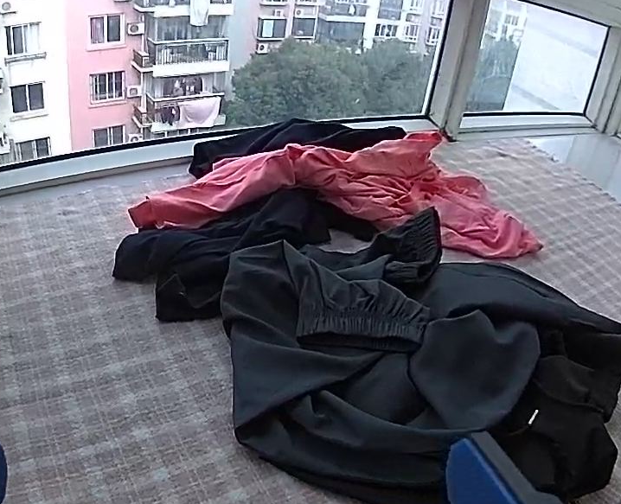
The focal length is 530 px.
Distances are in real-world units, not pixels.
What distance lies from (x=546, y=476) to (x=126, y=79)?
69.2 centimetres

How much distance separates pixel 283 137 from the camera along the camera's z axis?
31.24 inches

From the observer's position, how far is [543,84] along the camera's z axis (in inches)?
48.31

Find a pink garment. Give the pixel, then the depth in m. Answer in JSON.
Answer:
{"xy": [343, 188], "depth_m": 0.676}

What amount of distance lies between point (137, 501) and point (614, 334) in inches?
18.40

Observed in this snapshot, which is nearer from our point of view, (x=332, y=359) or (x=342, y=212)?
(x=332, y=359)

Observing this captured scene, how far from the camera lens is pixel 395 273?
20.38 inches

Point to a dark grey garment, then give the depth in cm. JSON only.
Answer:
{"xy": [360, 370], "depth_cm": 44.9}

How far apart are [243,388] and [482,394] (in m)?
0.201

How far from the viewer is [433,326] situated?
0.452 metres

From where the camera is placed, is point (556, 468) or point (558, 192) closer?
point (556, 468)

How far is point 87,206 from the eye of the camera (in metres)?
0.641

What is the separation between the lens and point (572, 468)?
14.67 inches

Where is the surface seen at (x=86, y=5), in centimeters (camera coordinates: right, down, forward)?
(-27.8, -32.7, 59.4)

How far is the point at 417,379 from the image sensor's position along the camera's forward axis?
1.397 ft

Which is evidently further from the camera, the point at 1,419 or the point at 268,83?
the point at 268,83

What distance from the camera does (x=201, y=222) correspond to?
0.612 m

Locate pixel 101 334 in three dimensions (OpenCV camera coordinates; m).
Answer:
(-0.196, 0.077, 0.470)

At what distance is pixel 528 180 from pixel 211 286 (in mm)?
688
